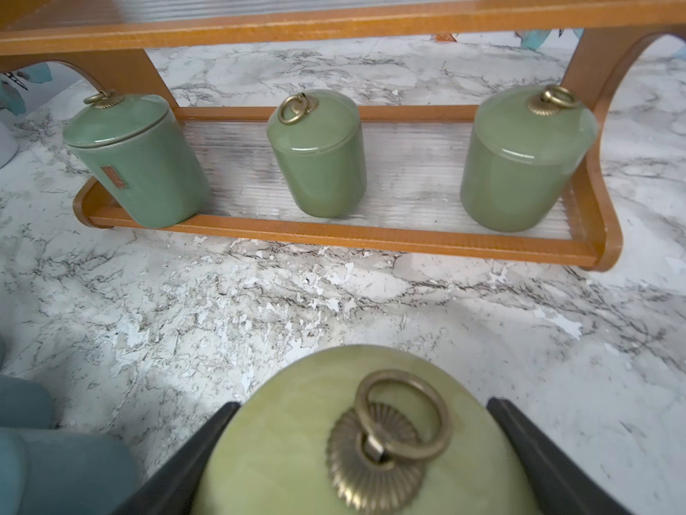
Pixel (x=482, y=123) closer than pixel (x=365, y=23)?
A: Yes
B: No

B

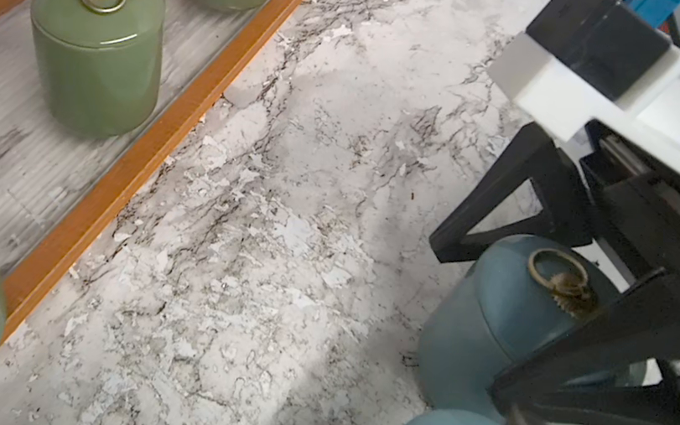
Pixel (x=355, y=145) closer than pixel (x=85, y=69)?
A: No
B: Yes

A

